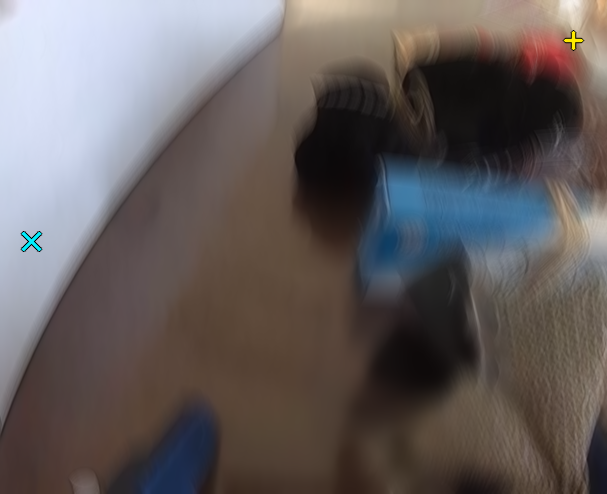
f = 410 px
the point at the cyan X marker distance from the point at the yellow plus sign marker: 527 millimetres
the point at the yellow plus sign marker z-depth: 362 millimetres
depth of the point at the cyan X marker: 119 millimetres
